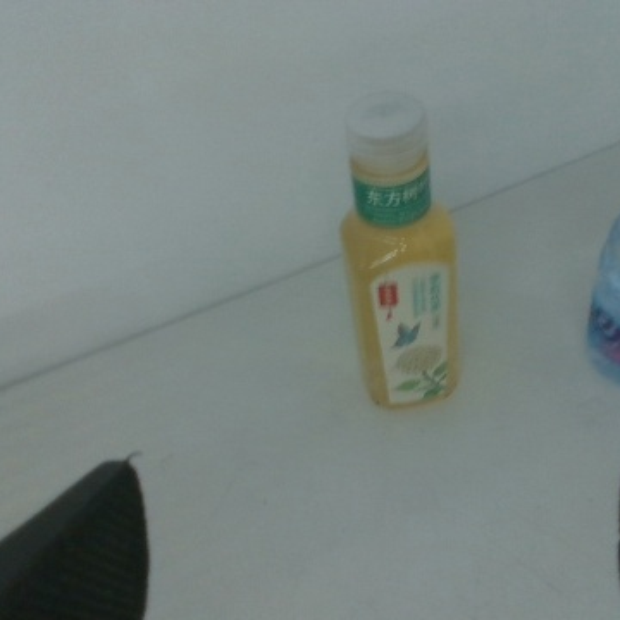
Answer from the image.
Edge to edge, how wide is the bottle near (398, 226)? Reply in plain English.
The estimated width of the bottle near (398, 226) is 0.059 metres.
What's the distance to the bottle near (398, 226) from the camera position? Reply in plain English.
The range from the camera to the bottle near (398, 226) is 0.400 metres.
